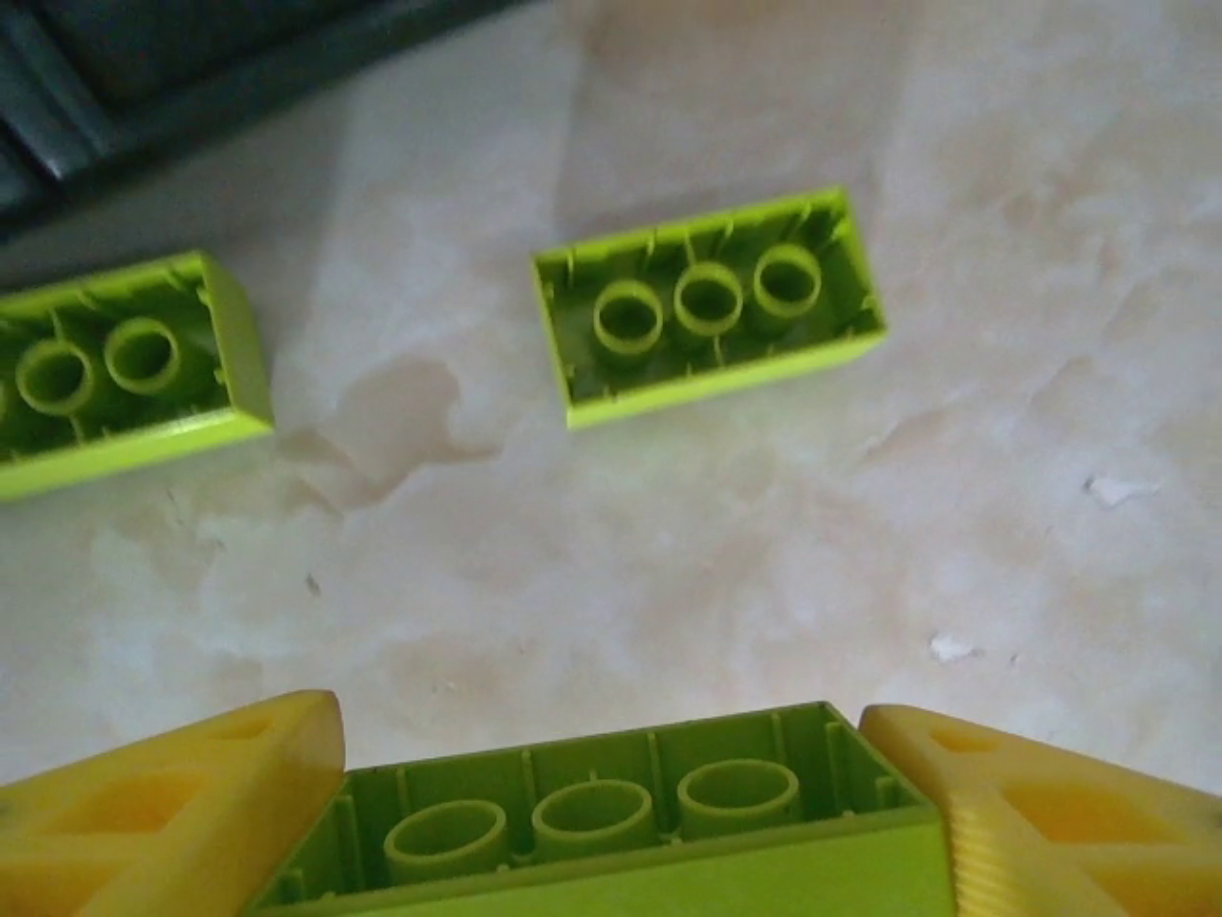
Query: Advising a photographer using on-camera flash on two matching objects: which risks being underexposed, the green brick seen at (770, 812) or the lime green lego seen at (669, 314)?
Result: The lime green lego.
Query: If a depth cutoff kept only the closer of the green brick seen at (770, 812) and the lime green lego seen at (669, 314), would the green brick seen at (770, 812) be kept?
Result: Yes.
